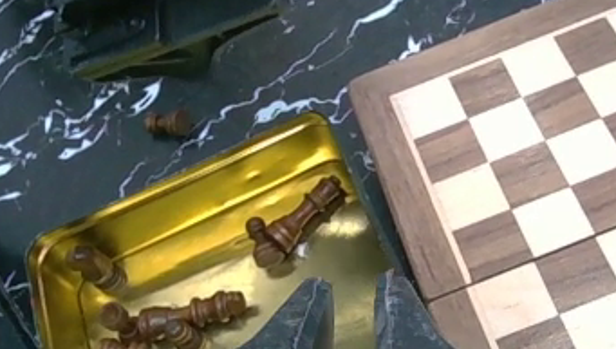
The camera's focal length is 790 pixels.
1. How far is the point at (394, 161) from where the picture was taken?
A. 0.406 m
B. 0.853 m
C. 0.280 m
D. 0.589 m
A
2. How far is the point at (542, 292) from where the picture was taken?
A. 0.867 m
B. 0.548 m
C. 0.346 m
C
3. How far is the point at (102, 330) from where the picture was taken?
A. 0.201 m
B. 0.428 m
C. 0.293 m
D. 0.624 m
B
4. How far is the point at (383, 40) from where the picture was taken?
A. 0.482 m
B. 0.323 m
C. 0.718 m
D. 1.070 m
A
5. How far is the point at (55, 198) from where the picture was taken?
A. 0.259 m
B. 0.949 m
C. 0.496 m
C
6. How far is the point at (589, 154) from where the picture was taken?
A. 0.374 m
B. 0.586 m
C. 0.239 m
A
